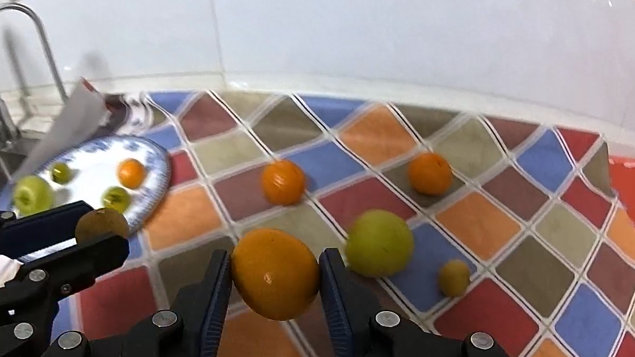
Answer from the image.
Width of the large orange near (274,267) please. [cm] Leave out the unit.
3.4

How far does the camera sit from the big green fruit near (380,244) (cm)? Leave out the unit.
20.7

